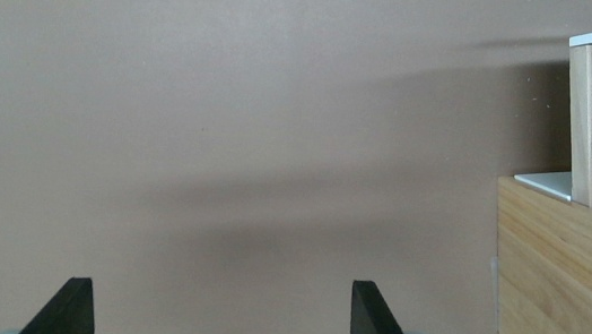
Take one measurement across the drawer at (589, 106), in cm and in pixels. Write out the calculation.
Real size: about 15.9 cm
Endpoints: (589, 34), (589, 206)
Apparent size = 206 - 34 = 172 px
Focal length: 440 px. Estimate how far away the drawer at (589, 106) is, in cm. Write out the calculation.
Depth = focal length * real size / apparent size = 440 * 15.9 / 172 = 40.7 cm
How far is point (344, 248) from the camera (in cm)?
55.1
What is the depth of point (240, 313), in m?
0.566
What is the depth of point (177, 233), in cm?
55.7
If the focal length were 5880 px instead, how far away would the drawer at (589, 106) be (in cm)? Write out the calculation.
Depth = focal length * real size / apparent size = 5880 * 15.9 / 172 = 543.6 cm
